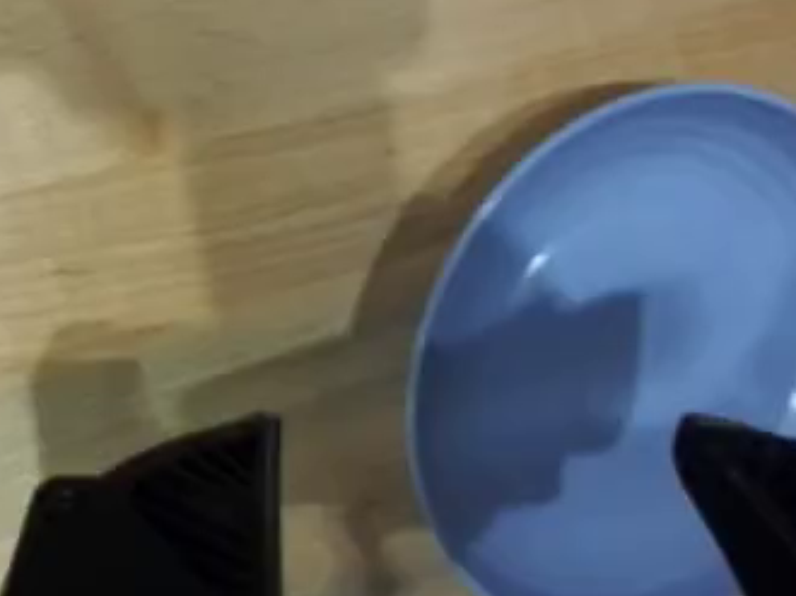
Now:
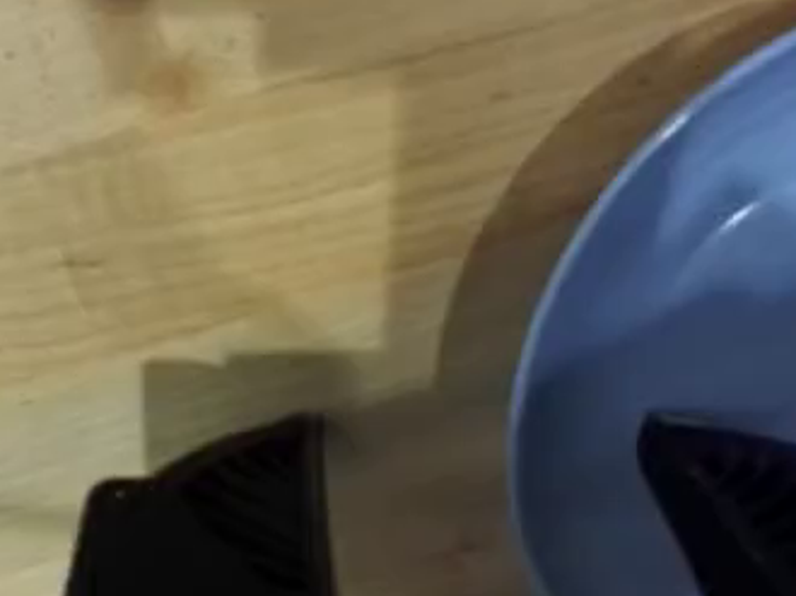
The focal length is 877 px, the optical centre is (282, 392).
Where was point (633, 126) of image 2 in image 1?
[483, 177]
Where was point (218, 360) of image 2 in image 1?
[182, 352]
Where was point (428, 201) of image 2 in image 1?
[340, 228]
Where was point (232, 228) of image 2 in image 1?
[192, 245]
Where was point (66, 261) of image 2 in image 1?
[58, 270]
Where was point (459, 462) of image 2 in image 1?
[363, 433]
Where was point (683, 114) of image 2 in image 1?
[521, 167]
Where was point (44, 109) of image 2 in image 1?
[46, 147]
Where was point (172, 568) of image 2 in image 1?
on the gripper
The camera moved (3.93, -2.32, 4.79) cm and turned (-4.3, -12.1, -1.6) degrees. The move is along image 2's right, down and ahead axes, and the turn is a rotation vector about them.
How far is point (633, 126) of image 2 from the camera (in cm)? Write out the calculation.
In image 1: (483, 177)
Lens distortion: small
With the camera's turn undone = (483, 177) rotated by (4.3, 12.1, 1.6) degrees = (706, 95)
Disparity in x = 706 - 633 = 73 px
Pixels from centre = 706 - 282 = 424 px
Depth = (focal length * move right - pixels from centre * move ahead) / disparity = (877 * 3.93 - 424 * 4.79) / 73 = (3446.61 - 2030.96) / 73 = 1415.65 / 73 = 19.4 cm
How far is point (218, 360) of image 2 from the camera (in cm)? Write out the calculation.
In image 1: (182, 352)
Lens distortion: small
With the camera's turn undone = (182, 352) rotated by (4.3, 12.1, 1.6) degrees = (370, 285)
Disparity in x = 370 - 218 = 152 px
Pixels from centre = 370 - 282 = 88 px
Depth = (focal length * move right - pixels from centre * move ahead) / disparity = (877 * 3.93 - 88 * 4.79) / 152 = (3446.61 - 421.52) / 152 = 3025.09 / 152 = 19.9 cm
